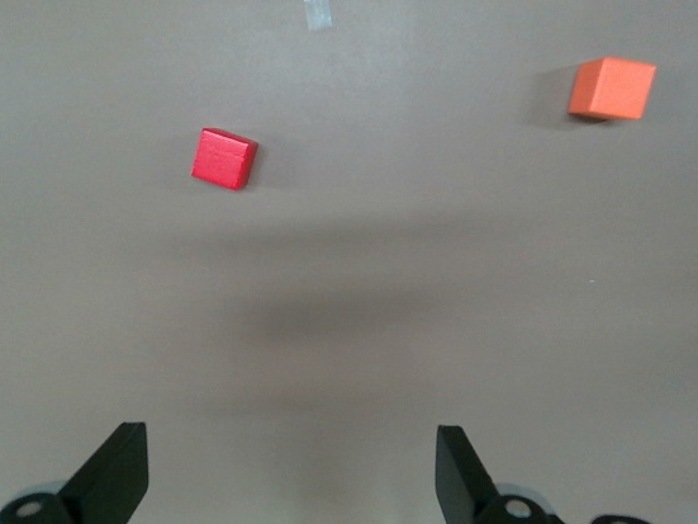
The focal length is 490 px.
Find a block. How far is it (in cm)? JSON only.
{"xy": [612, 85], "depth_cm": 45.5}
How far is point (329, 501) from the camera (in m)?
0.64
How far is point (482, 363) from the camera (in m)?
0.58
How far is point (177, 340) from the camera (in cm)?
58.3
